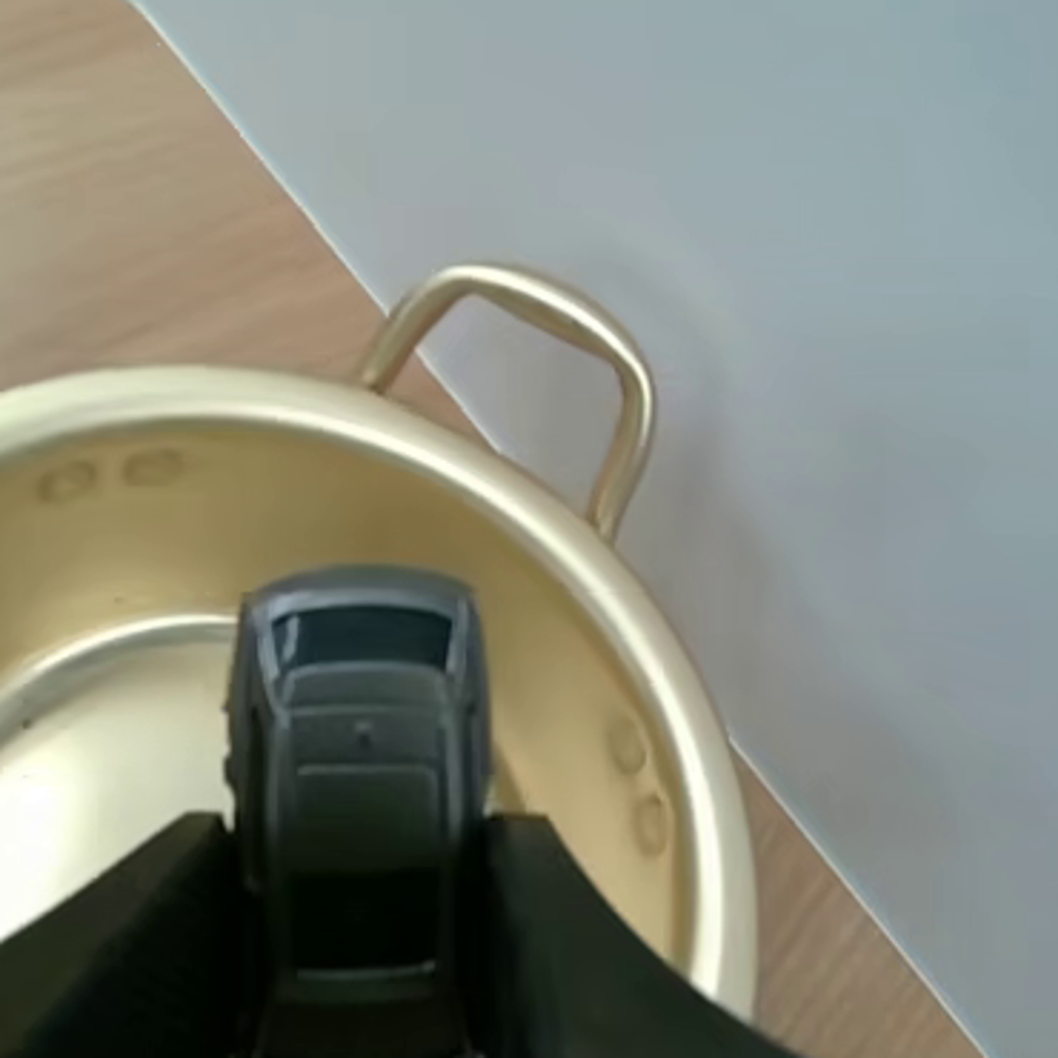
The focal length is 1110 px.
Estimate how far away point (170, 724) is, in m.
0.226
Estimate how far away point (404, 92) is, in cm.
24.6
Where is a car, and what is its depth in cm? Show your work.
Position in the image: (361, 847)
Edge pixels: (246, 894), (460, 889)
Size in pixels = √((460 - 246)² + (894 - 889)²) = 214 px
Physical size ≈ 2.2 cm
Distance from the camera = focal length · physical size / size in pixels = 1110 · 2.2 / 214 = 11.4 cm
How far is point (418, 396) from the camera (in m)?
0.286
